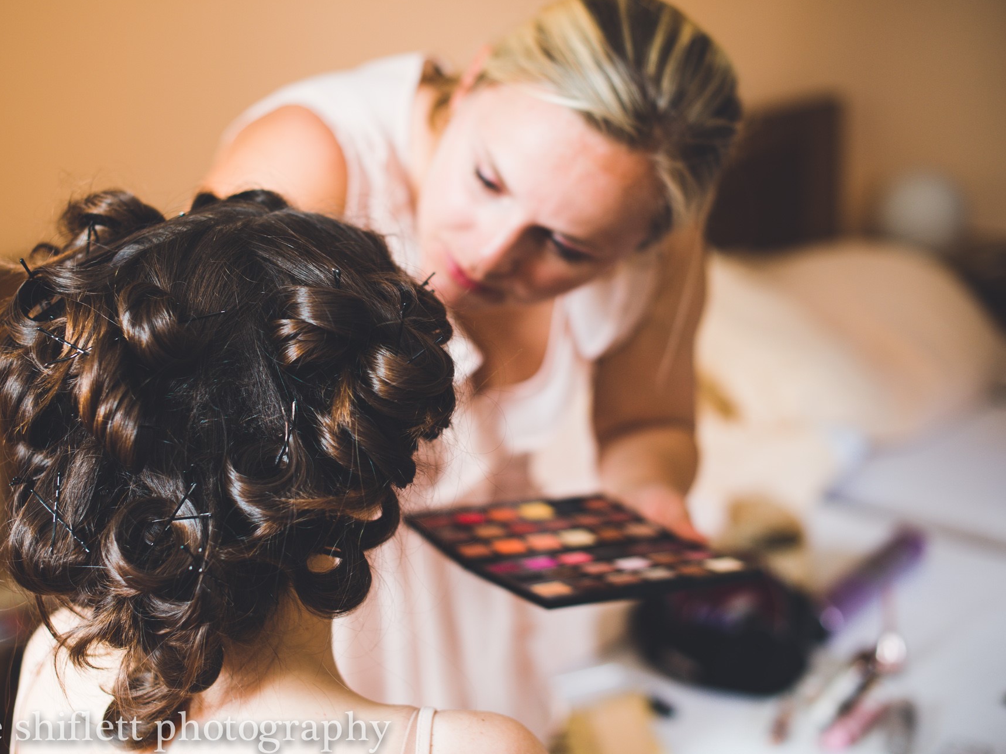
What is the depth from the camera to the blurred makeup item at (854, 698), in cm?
116.9
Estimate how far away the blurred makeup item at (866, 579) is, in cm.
141.3
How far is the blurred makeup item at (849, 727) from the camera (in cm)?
111.4
